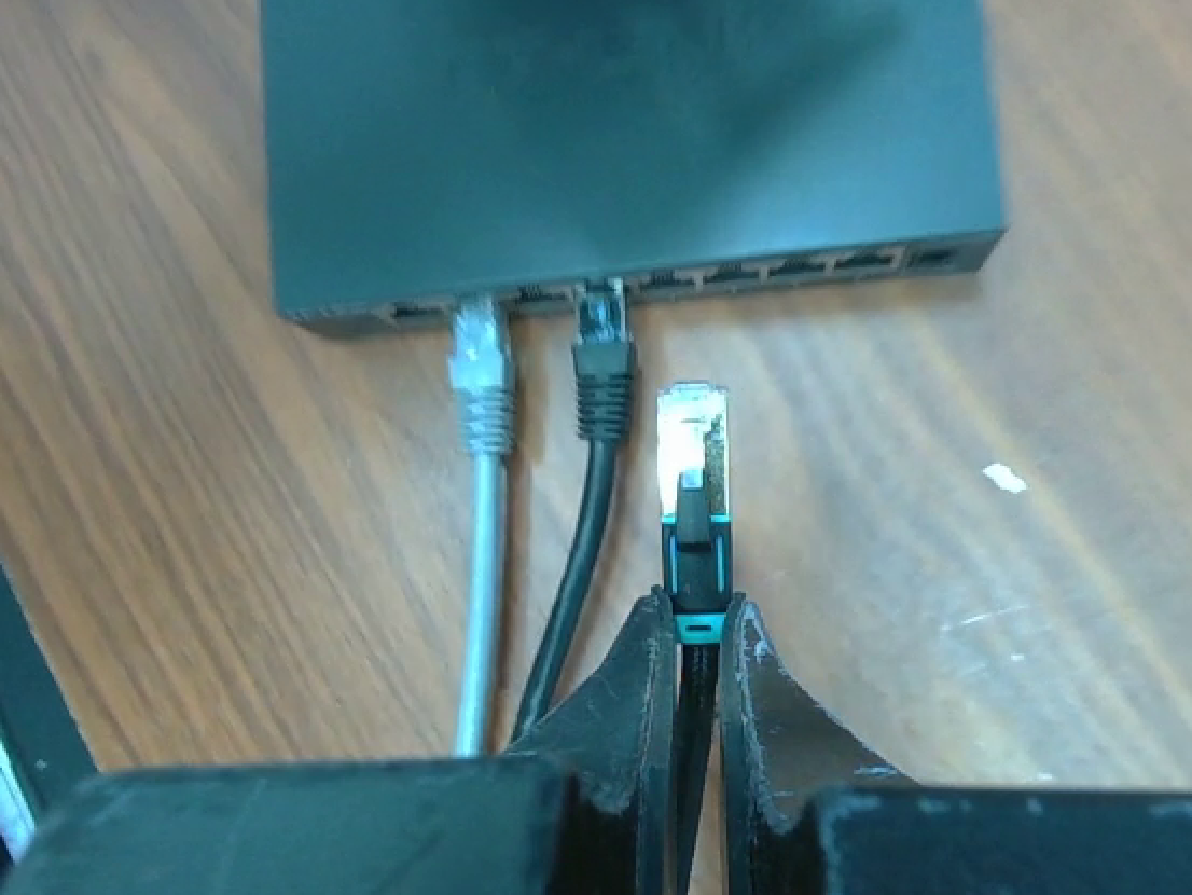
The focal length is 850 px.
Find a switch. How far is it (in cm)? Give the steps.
Position in the image: (626, 134)
Endpoints: (267, 159), (997, 135)
Apparent span = sqrt((997 - 267)**2 + (159 - 135)**2) = 730 px
Physical span ~ 15.8 cm
Depth = focal length * physical span / apparent span = 850 * 15.8 / 730 = 18.4 cm
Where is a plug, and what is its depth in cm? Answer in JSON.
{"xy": [690, 449], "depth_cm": 13.9}
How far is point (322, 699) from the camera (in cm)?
20.5
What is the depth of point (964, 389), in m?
0.20
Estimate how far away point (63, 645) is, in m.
0.21
